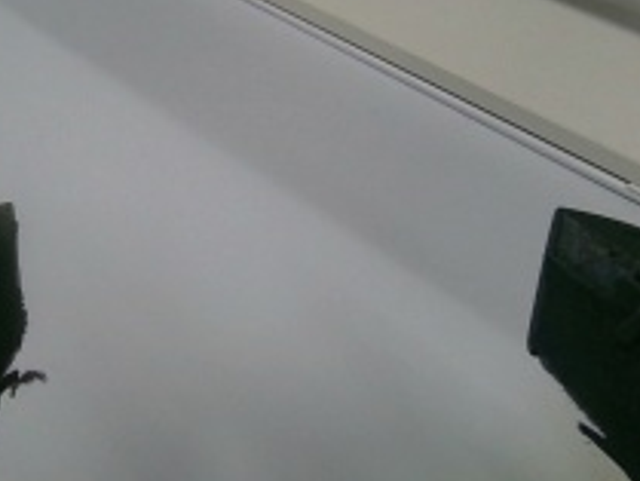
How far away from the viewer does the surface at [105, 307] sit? 8 inches.
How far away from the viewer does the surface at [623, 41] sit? 12 inches.
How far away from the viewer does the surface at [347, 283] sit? 9 inches.
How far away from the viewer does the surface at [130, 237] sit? 9 inches.
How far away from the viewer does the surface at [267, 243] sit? 9 inches.
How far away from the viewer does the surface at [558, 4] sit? 12 inches.
